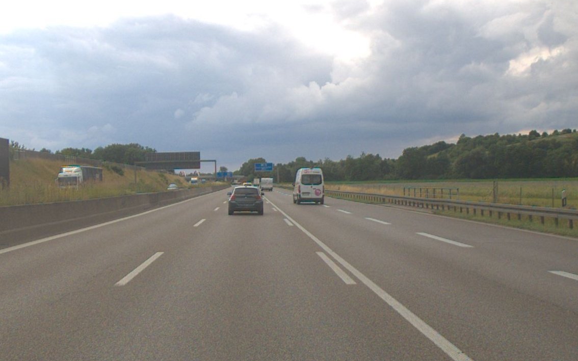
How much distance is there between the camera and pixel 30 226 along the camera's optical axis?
23506 millimetres

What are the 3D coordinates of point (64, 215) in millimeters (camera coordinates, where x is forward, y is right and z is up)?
(28144, -7714, -1150)

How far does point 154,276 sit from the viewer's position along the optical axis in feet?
45.4

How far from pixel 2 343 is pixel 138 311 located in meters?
2.12

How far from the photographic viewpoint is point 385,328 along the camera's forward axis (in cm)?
888

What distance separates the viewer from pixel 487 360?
729 centimetres

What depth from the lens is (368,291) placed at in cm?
1201

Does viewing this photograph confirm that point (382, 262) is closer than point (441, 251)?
Yes

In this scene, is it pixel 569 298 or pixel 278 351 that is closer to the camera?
pixel 278 351

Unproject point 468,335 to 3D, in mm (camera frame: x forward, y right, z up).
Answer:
(8584, 1854, -1532)

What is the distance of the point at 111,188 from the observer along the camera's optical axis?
4006cm

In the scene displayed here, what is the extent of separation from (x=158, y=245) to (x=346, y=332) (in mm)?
13031

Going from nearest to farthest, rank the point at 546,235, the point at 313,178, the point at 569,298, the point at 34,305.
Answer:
the point at 34,305 < the point at 569,298 < the point at 546,235 < the point at 313,178

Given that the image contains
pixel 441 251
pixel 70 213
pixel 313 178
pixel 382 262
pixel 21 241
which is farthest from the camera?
pixel 313 178

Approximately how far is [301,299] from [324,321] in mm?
1888

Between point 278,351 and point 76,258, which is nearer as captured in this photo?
point 278,351

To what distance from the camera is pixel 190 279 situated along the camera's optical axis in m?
13.3

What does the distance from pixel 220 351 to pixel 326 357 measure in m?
1.00

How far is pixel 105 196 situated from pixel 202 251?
1963 centimetres

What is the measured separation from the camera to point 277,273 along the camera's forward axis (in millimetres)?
14344

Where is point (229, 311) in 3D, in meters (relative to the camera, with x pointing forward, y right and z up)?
(9.99, -0.72, -1.52)

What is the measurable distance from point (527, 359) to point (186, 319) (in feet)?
12.6

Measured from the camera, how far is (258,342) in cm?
800
